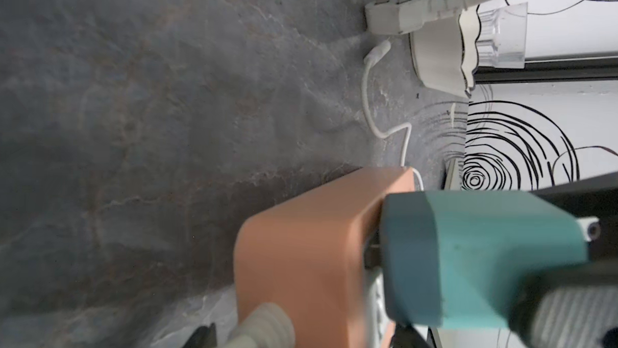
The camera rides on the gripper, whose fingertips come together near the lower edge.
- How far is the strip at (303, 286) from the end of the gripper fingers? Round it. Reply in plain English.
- 0.02 metres, roughly.
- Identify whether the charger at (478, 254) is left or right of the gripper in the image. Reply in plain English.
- right
